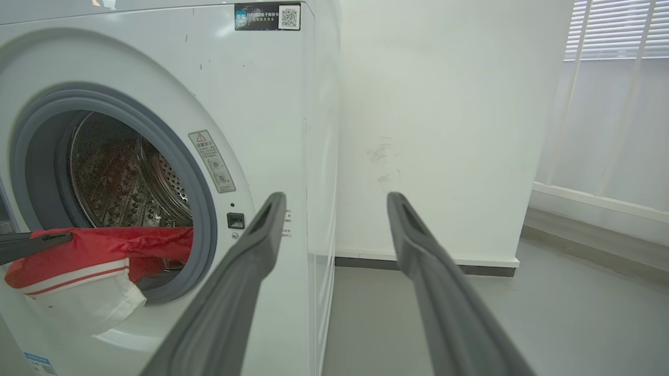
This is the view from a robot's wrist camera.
sensor-to-dark skirting near [382, 265] distance ... 102.8cm
the spot at [396, 15] z-depth ... 77.5cm
the spot at [380, 65] vs the spot at [274, 229] depth delta ... 73.1cm
the dark skirting near [382, 265] / the spot at [396, 15] distance ... 87.4cm
spatial distance the spot at [274, 229] to the spot at [380, 65] ... 85.2cm
the spot at [169, 312] distance to camera ... 41.2cm
the spot at [245, 284]–the spot at [341, 312] distance ... 84.2cm
